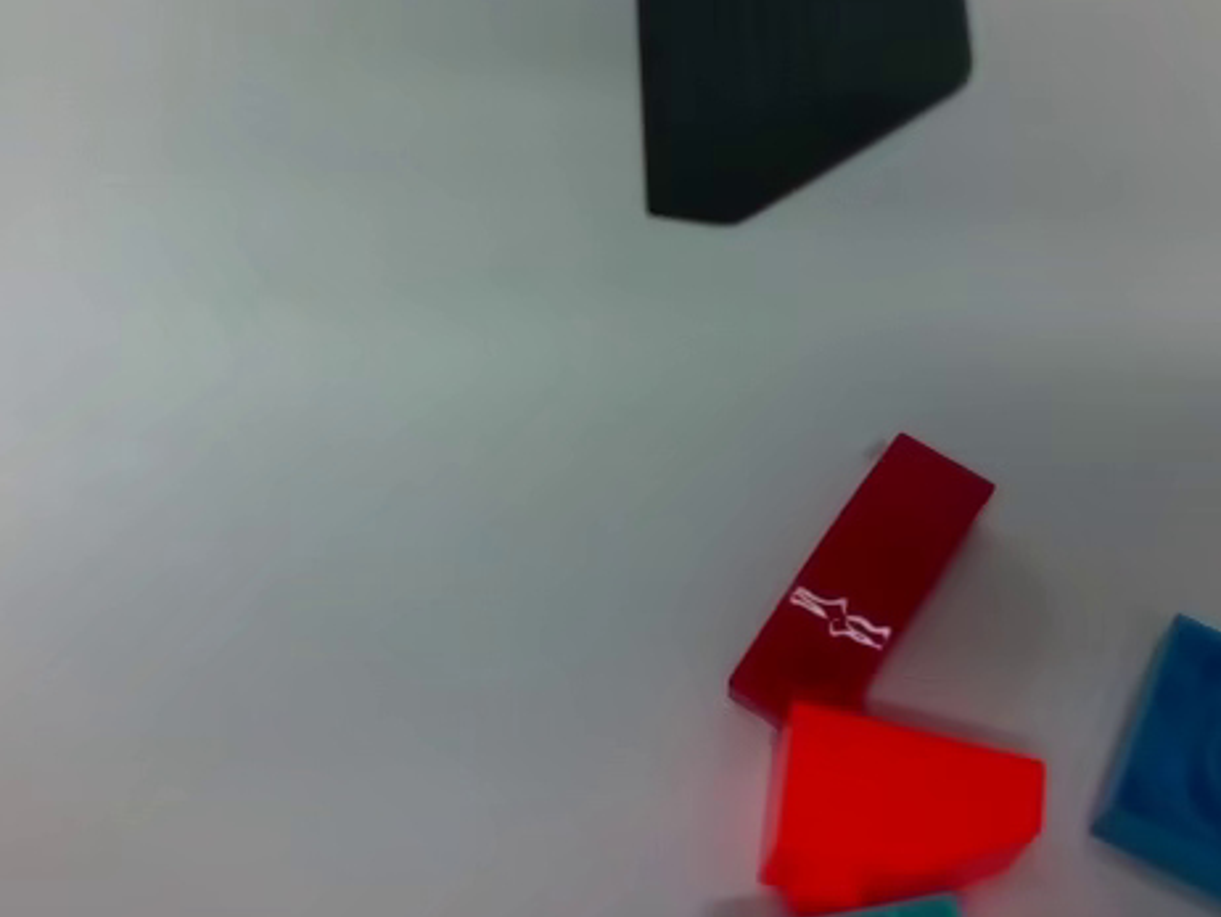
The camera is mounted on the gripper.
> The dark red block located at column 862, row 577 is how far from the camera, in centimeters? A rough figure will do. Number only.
22
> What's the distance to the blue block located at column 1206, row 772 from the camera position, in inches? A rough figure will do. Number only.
8
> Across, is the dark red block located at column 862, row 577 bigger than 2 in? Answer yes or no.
No.
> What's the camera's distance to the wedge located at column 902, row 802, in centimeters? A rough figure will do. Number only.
20
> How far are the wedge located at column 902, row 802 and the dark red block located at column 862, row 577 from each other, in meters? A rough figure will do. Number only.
0.03
